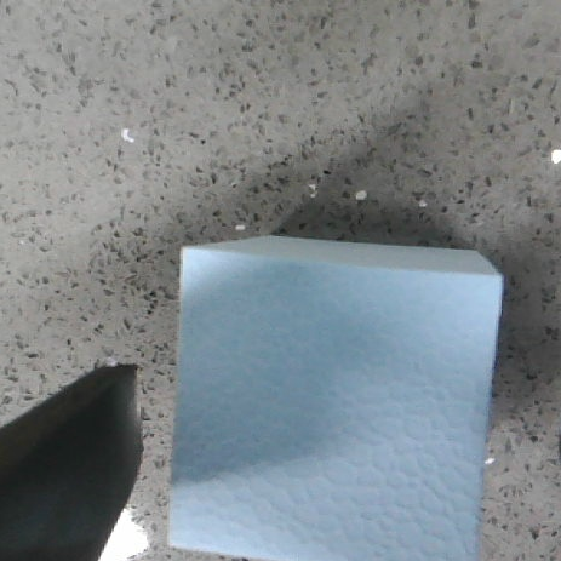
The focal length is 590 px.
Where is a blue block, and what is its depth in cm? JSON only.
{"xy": [336, 360], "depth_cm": 11.0}
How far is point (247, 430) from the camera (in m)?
0.11
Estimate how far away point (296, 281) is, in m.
0.11
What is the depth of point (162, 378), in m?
0.18
